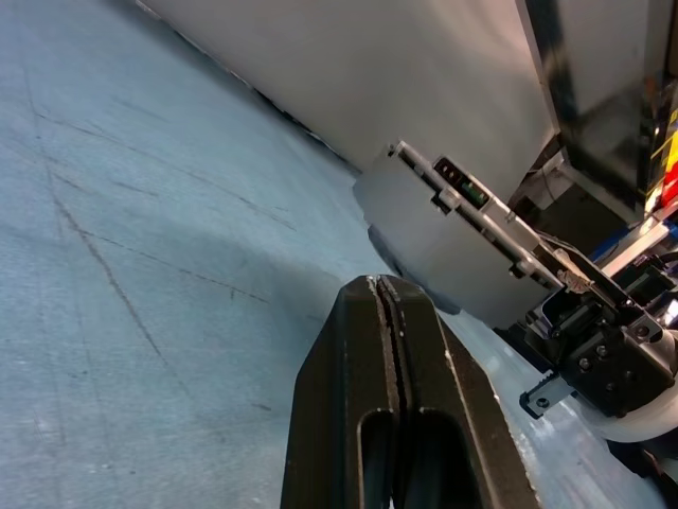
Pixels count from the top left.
Depth of point (x=161, y=226) from the viewer? Tell me briefly.
Answer: Roughly 0.167 m from the viewpoint.
What's the distance from my viewpoint to point (x=180, y=51)? Tell me briefly.
Answer: Somewhere near 0.411 m.
need distance point (x=272, y=142) to point (x=177, y=477)
Tell me briefly.
Answer: ~0.353 m
Less than 0.2 m between the lens and point (x=177, y=477)?
Answer: Yep
Depth reading at point (x=272, y=142)? Tell me briefly.
Answer: Roughly 0.407 m from the viewpoint.
